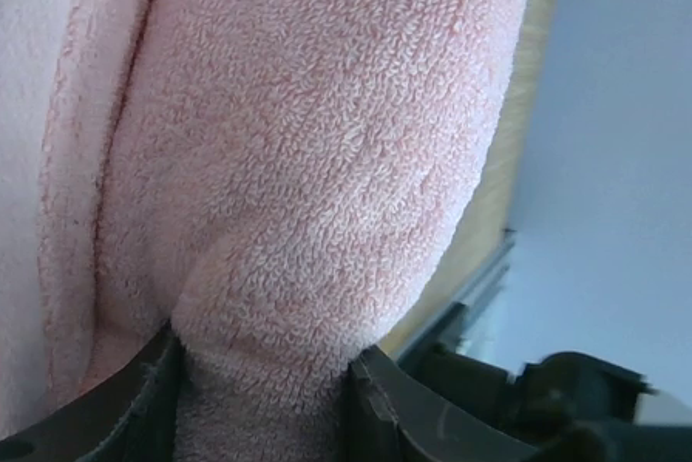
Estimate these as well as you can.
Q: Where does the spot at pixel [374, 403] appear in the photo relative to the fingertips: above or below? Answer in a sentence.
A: The spot at pixel [374, 403] appears below the fingertips in the photo.
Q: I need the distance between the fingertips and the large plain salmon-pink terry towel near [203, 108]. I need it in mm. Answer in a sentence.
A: The gap is 59 millimetres.
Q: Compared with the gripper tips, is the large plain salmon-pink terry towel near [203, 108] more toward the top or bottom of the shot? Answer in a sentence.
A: The large plain salmon-pink terry towel near [203, 108] is nearer the top of the shot than the gripper tips.
